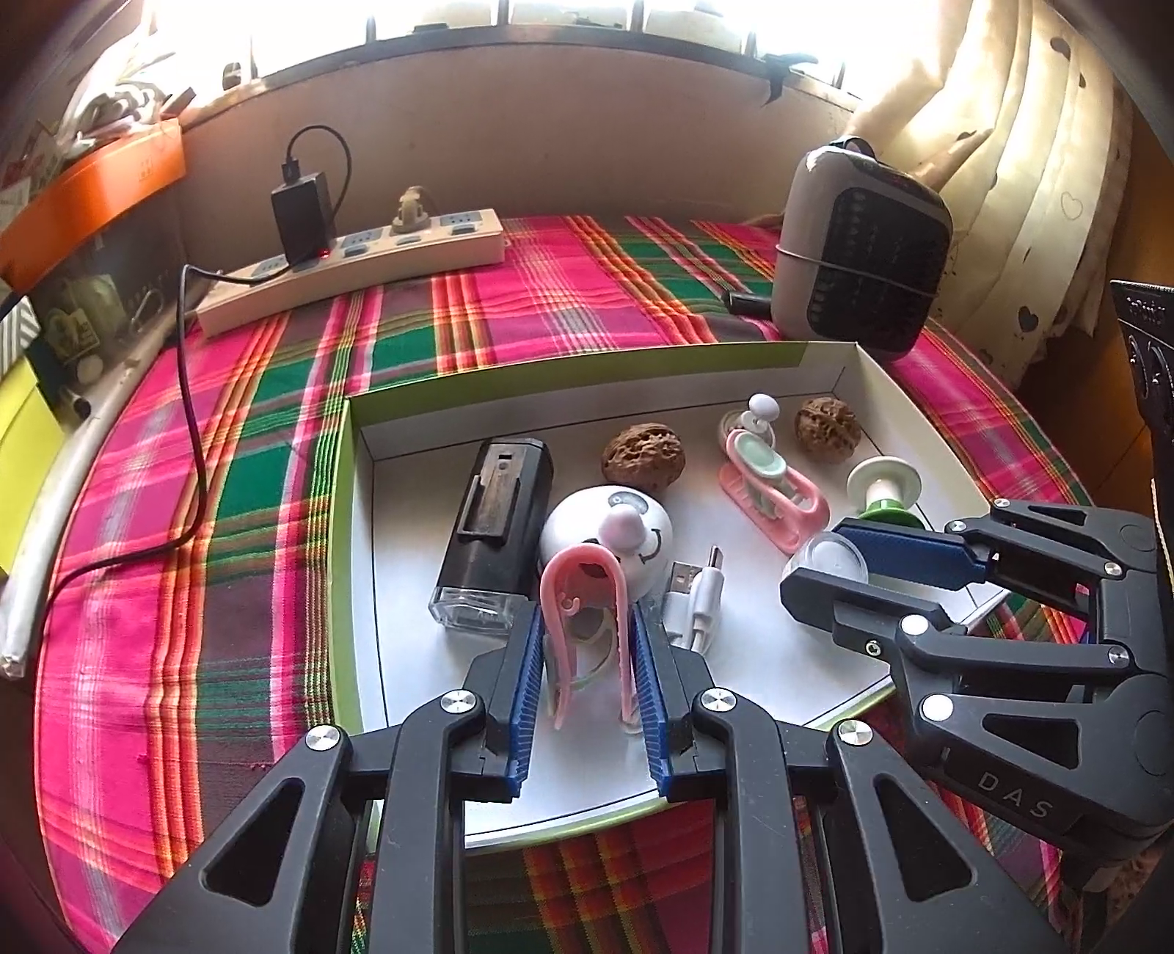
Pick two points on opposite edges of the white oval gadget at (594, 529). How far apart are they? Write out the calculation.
True size ~ 4.0 cm
Edges: (551, 512), (671, 560)
Size in pixels = sqrt((671 - 551)**2 + (560 - 512)**2) = 129 px
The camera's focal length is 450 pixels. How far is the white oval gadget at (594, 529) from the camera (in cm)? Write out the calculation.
Distance from the camera = focal length * true size / size in pixels = 450 * 4.0 / 129 = 14.0 cm
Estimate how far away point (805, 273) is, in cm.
21.3
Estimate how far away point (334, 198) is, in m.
0.35
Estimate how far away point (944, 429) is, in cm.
22.3
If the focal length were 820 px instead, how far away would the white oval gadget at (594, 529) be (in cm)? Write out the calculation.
Distance from the camera = focal length * true size / size in pixels = 820 * 4.0 / 129 = 25.4 cm
